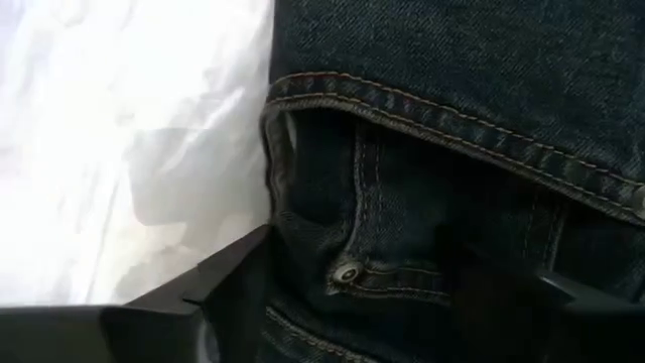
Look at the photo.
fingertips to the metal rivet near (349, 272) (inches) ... 0.5
